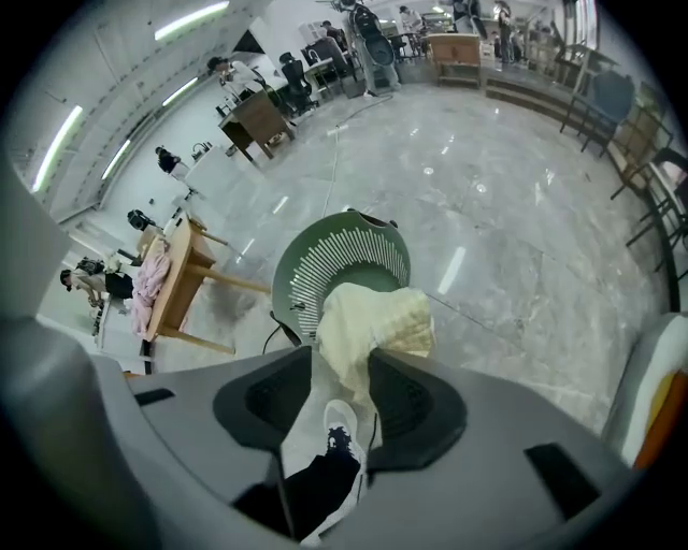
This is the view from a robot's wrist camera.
The distance between the camera and the basket at pixel (x=344, y=264) comes out to 0.633 m.
The basket at pixel (x=344, y=264) and pixel (x=299, y=290) sit about 0.208 m from each other.
The distance between the lens and pixel (x=214, y=199) is 2.131 m.
Measured from the camera, pixel (x=266, y=275) is 0.902 m away.
Measured in 3D, the distance from pixel (x=214, y=199) to pixel (x=198, y=271) is 2.508 m.
